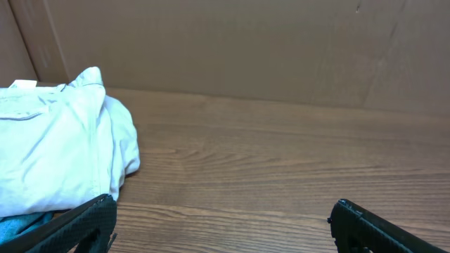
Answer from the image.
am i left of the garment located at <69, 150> Nope.
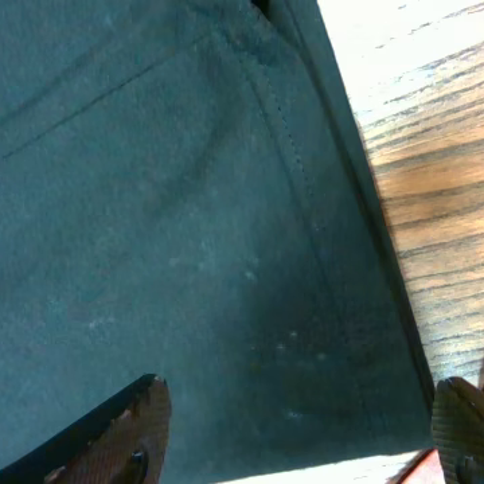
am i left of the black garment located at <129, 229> Nope.
